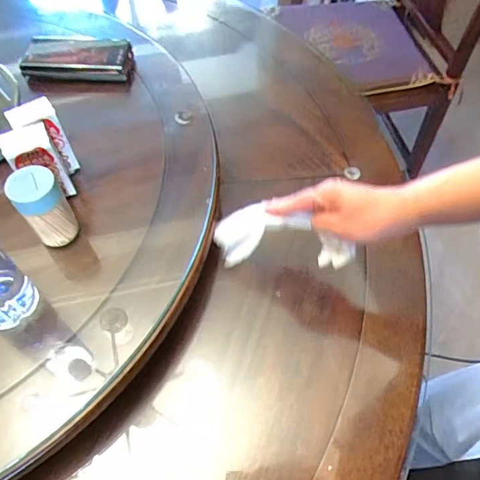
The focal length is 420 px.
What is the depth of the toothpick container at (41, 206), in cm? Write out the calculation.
Edge pixels: (17, 169), (70, 242)
Actual size ≈ 9.9 cm
Size in the image = √((70 - 17)² + (242 - 169)²) = 90 px
Depth = focal length × actual size / size in the image = 420 × 9.9 / 90 = 46.2 cm
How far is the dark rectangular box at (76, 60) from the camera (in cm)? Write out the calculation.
Edge pixels: (21, 57), (134, 62)
Actual size ≈ 17.1 cm
Size in the image = √((134 - 21)² + (62 - 57)²) = 113 px
Depth = focal length × actual size / size in the image = 420 × 17.1 / 113 = 63.6 cm
